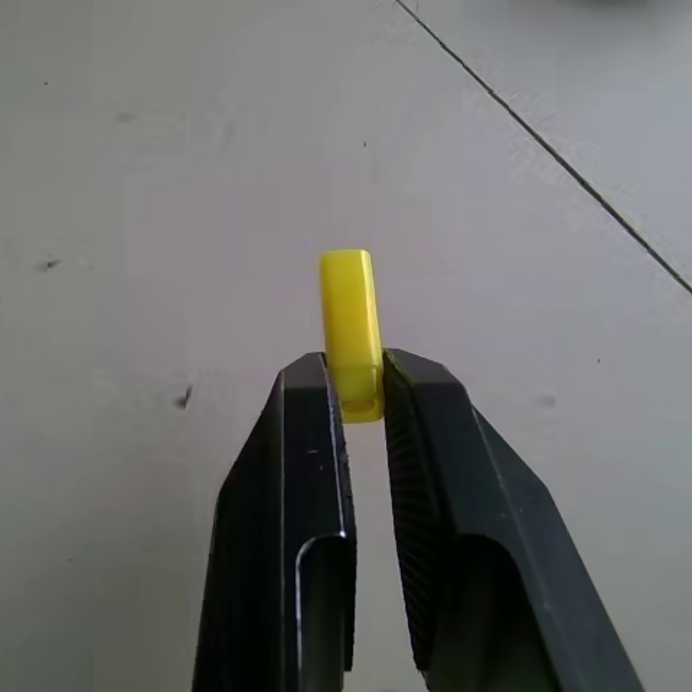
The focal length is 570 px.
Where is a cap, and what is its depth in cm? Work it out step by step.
Location: (349, 326)
Edges: (346, 250), (359, 423)
Size in the image = √((359 − 346)² + (423 − 250)²) = 173 px
Physical size ≈ 3.1 cm
Depth = focal length × physical size ÷ size in the image = 570 × 3.1 ÷ 173 = 10.2 cm
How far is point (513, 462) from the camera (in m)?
0.07
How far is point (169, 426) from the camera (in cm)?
14.8
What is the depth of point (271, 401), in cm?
7.8
